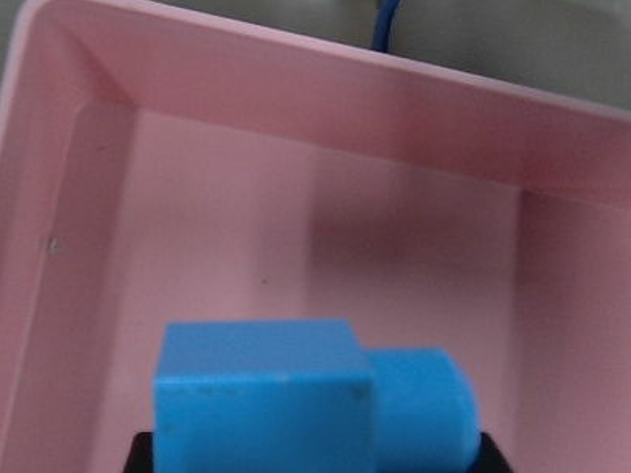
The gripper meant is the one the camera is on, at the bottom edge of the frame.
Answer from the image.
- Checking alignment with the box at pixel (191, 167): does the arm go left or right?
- left
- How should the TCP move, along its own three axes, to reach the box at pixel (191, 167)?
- left 4.5 cm / up 5.4 cm / forward 16.6 cm
